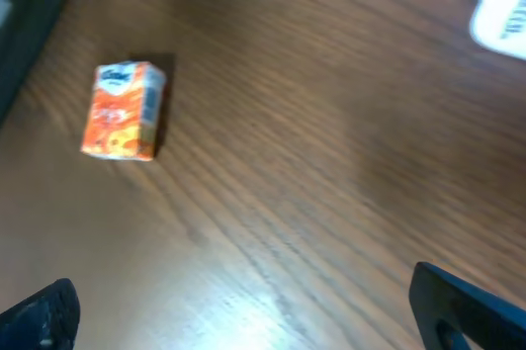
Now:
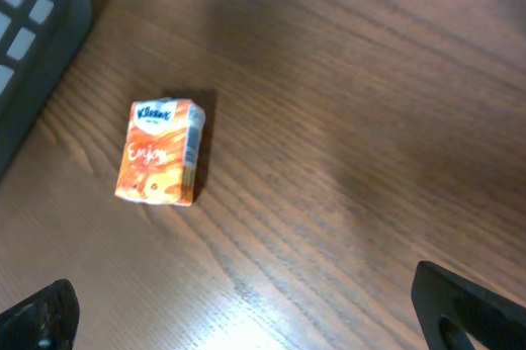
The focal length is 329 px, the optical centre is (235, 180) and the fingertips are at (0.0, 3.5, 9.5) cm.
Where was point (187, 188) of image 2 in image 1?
[145, 144]
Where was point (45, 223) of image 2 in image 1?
[29, 182]
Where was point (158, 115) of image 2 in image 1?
[119, 77]
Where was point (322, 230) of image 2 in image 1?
[261, 179]
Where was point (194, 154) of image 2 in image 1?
[153, 113]
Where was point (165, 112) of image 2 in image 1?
[125, 74]
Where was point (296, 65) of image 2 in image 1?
[246, 26]
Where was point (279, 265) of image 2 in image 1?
[225, 213]
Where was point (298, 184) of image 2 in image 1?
[243, 138]
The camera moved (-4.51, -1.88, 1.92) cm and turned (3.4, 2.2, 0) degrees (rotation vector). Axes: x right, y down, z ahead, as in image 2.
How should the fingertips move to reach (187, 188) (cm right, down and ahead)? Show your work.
Same point in image 1: (145, 144)
Lens distortion: small
Corrected for the turn = (145, 144) rotated by (-3.4, -2.2, 0) degrees = (132, 163)
Disparity in x = 132 - 187 = -55 px
Pixels from centre = 132 - 235 = -103 px
Depth = (focal length * move right - pixels from centre * move ahead) / disparity = (329 * (-4.51) - (-103) * 1.92) / (-55) = (-1483.79 - (-197.76)) / (-55) = -1286.03 / (-55) = 23.4 cm
Right of the camera = (x - centre x) * depth / focal length = (187 - 235) * 23.4 / 329 = -3.4 cm
Down from the camera = (y - centre y) * depth / focal length = (188 - 180) * 23.4 / 329 = 0.6 cm
Offset = (right, down, depth) - fingertips = (-3.4, 0.6, 23.4) - (0.0, 3.5, 9.5) = (-3.4, -2.9, 13.9) cm
Would closing now pinch that exact spot? no
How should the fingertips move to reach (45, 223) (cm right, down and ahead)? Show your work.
Same point in image 1: (29, 182)
Lens distortion: small
Corrected for the turn = (29, 182) rotated by (-3.4, -2.2, 0) degrees = (10, 202)
Disparity in x = 10 - 45 = -35 px
Pixels from centre = 10 - 235 = -225 px
Depth = (focal length * move right - pixels from centre * move ahead) / disparity = (329 * (-4.51) - (-225) * 1.92) / (-35) = (-1483.79 - (-432)) / (-35) = -1051.79 / (-35) = 30.1 cm
Right of the camera: about -17.6 cm
Down from the camera: about 3.9 cm
Offset = (right, down, depth) - fingertips = (-17.6, 3.9, 30.1) - (0.0, 3.5, 9.5) = (-17.6, 0.4, 20.6) cm
Would closing now pinch that exact spot? no
